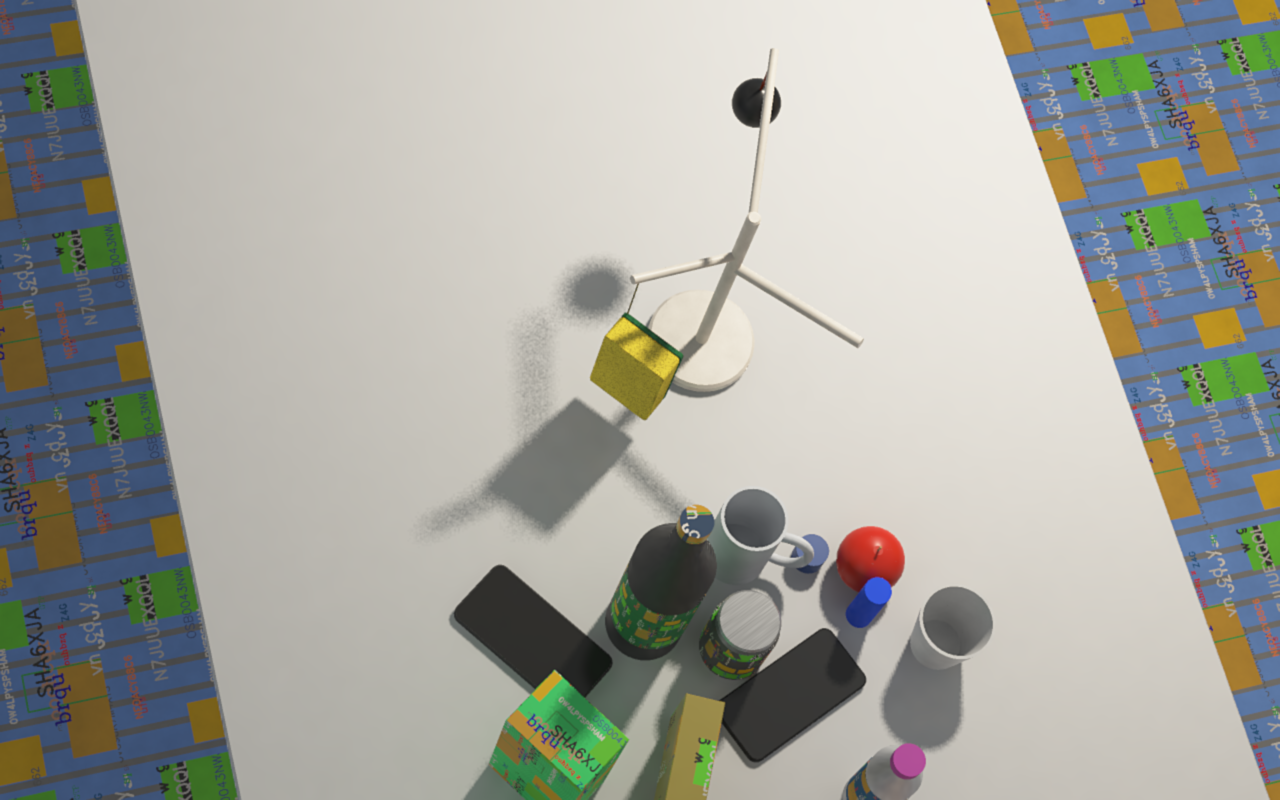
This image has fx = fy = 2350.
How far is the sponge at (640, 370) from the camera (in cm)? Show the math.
True size ≈ 7.8 cm
Edges: (602, 341), (667, 390)
Apparent size = √((667 − 602)² + (390 − 341)²) = 81 px
Depth = focal length × true size / apparent size = 2350 × 7.8 / 81 = 226.3 cm
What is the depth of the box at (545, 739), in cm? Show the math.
True size ≈ 10.4 cm
Edges: (515, 711), (597, 788)
Apparent size = √((597 − 515)² + (788 − 711)²) = 112 px
Depth = focal length × true size / apparent size = 2350 × 10.4 / 112 = 218.2 cm
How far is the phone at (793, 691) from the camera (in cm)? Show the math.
True size ≈ 14.2 cm
Edges: (732, 736), (847, 653)
Apparent size = √((847 − 732)² + (736 − 653)²) = 142 px
Depth = focal length × true size / apparent size = 2350 × 14.2 / 142 = 235.0 cm
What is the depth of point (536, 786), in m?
2.129
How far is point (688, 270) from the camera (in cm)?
217.4
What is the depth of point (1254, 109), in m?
3.631
